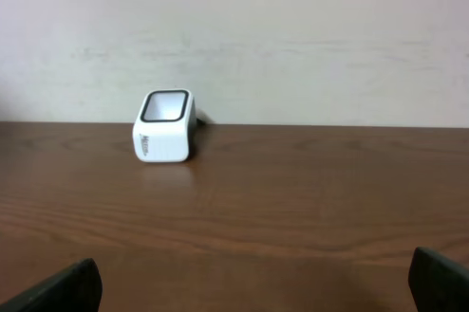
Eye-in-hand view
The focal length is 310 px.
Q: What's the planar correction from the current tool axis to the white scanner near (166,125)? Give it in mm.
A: The alignment correction needed for the white scanner near (166,125) in the end effector's frame is 127 millimeters to the left and 63 millimeters down.
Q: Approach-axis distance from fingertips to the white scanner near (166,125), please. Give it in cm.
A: 38.4 centimeters or so.
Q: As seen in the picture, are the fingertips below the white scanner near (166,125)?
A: Yes.
